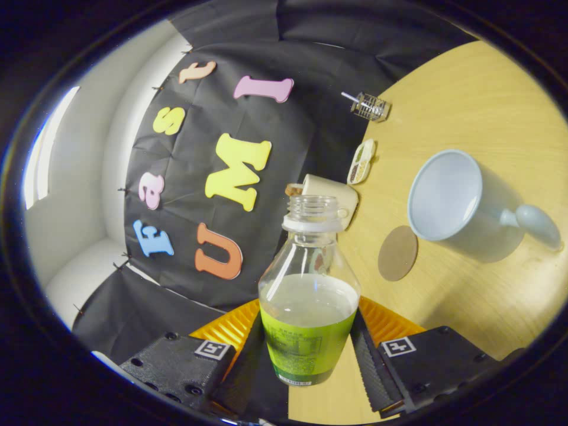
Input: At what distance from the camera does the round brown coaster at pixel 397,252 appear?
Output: 28.8cm.
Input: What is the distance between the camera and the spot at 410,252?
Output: 24.9cm.
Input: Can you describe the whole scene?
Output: A fisheye view shows a gripper holding a clear bottle with a green label over a light wooden table. A light blue cup with a handle, a flat brown disc and a few small items are on the table. Colourful letters are attached to a black cloth backdrop, with a pale wall and a window at the left.
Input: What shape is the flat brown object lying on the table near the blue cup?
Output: Round
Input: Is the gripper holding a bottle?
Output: Yes, it is.
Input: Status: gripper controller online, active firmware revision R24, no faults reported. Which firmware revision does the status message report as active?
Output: R24
